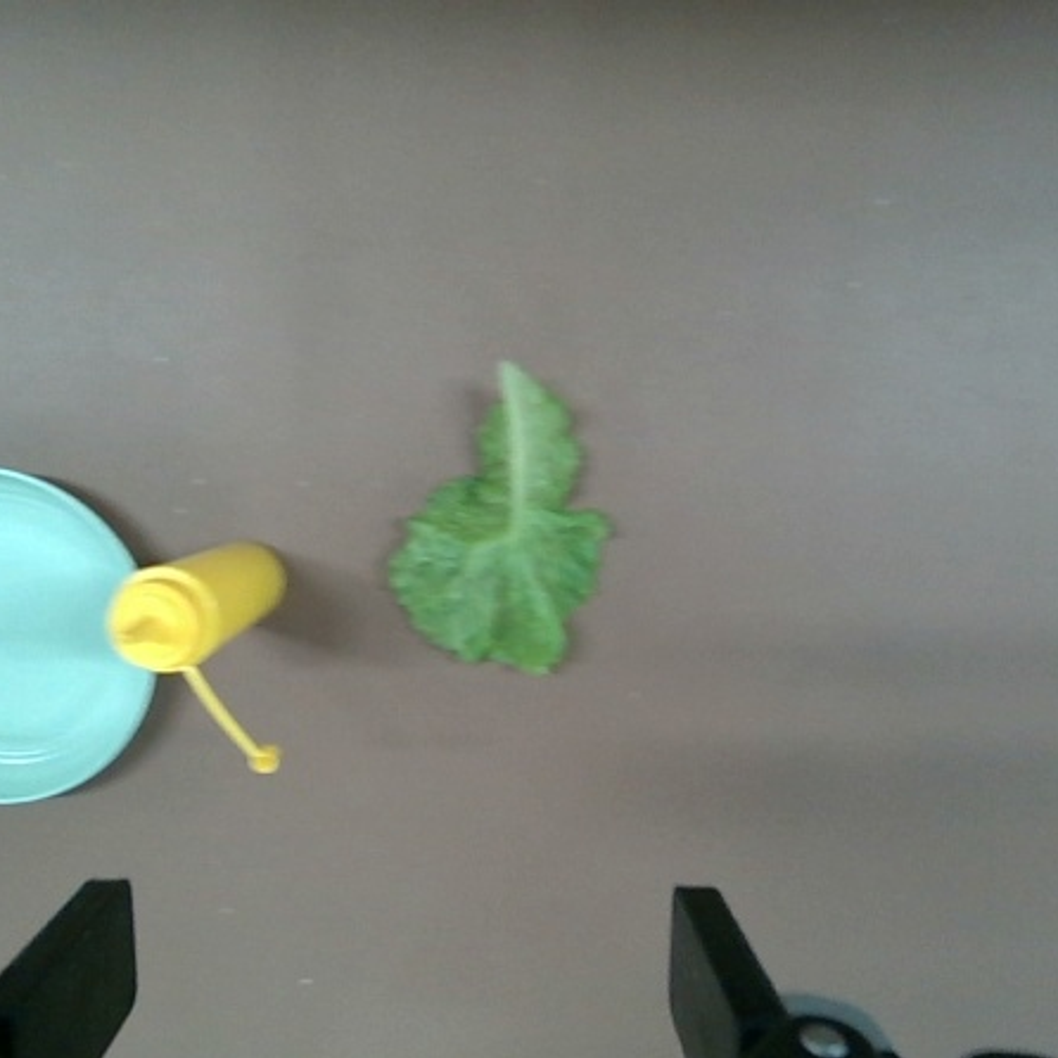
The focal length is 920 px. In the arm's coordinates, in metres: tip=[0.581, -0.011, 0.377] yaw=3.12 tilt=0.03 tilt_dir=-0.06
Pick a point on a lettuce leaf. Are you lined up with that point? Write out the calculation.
Lettuce leaf: at (494, 568)
Spot straight below the gripper: (468, 604)
Error right in the image ≈ 0.016 m
Error up in the image ≈ 0.021 m
Image right, in the arm's axes = (cos(yaw), sin(yaw)) = (cos(3.12), sin(3.12)) = (-1.000, 0.022)
Image up, in the arm's axes = (-sin(yaw), cos(yaw)) = (-0.022, -1.000)
Move = error right × image right + error up × image up = 0.016 × (-1.000, 0.022) + 0.021 × (-0.022, -1.000) = (-0.016, -0.021) m
Goal = tip + move = (0.581, -0.011) + (-0.016, -0.021) = (0.565, -0.032) m
Distance to move = √((-0.016)² + (-0.021)²) = 0.026 m
Lined up (within 0.02 m)? 0.026 ≥ 0.02, so no
